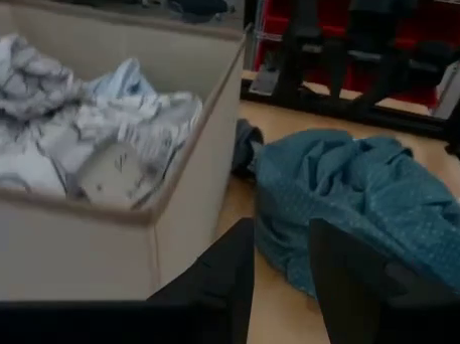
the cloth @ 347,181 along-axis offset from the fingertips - 248 mm
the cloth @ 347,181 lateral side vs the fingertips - right
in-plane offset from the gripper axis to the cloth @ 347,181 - right 96 mm; down 73 mm
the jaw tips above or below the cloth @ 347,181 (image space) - below
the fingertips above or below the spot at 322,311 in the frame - above
